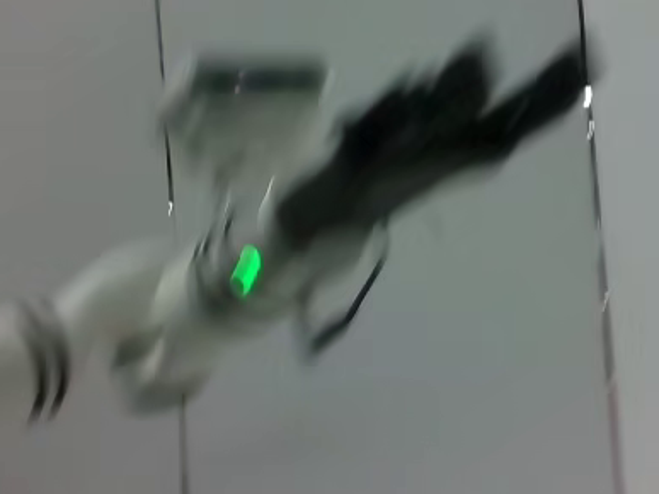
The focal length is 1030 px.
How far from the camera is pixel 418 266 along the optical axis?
880 mm

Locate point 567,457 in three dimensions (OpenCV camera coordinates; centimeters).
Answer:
(20.7, 18.2, 88.9)

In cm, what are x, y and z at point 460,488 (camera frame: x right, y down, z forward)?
(11.1, 20.4, 87.3)

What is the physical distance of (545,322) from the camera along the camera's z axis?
0.896 metres

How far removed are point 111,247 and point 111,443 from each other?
0.154 meters

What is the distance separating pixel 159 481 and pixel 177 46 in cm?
35.2

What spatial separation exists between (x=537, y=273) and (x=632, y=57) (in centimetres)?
20.3

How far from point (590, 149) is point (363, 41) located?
223mm

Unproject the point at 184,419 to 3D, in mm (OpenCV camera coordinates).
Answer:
(-116, 139, 838)

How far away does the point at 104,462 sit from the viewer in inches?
32.55

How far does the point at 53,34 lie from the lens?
0.843m

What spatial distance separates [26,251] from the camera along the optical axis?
2.701 feet

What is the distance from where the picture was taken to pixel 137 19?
856mm

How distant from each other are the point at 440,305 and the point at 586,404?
15.7 cm

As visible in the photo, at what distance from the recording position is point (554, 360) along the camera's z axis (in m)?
0.894

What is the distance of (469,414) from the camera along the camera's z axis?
879 mm

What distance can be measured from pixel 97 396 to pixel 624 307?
446 mm

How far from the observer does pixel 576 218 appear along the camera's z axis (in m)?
0.905
